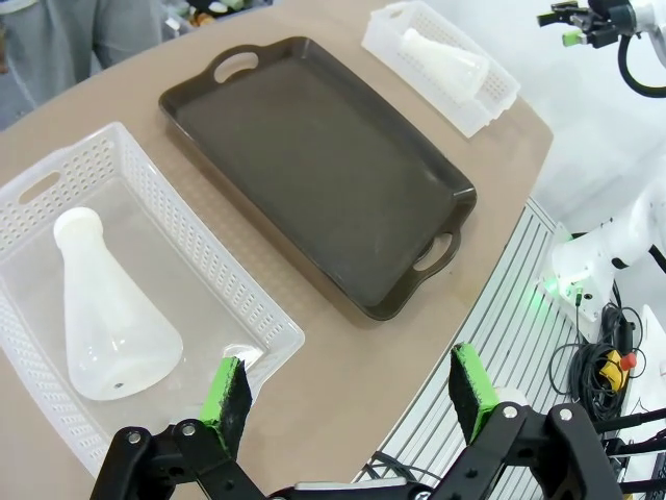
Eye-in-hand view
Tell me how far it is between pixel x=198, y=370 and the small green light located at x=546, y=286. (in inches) Approx. 29.8 inches.
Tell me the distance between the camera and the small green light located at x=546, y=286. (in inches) Approx. 30.3 inches.
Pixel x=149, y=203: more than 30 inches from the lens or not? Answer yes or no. No.
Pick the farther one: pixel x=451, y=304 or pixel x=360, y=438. Pixel x=451, y=304.
